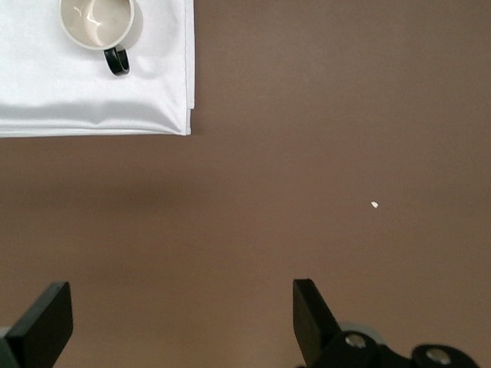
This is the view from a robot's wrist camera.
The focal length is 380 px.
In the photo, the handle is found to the left of the gripper.
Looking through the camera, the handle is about 20.2 inches away.
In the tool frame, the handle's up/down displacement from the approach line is 5.5 inches up.
